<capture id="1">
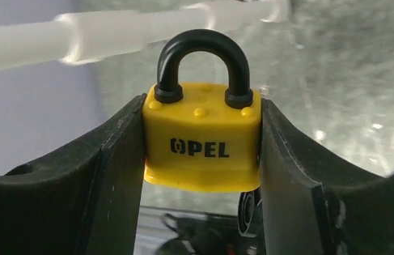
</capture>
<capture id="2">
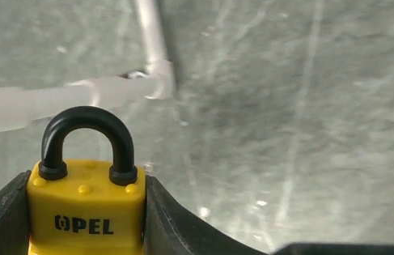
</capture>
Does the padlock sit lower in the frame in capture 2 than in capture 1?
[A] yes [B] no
A
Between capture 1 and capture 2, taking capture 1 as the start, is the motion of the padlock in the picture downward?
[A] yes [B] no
A
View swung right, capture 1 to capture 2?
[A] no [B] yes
B
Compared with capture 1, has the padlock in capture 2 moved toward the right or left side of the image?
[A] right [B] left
B
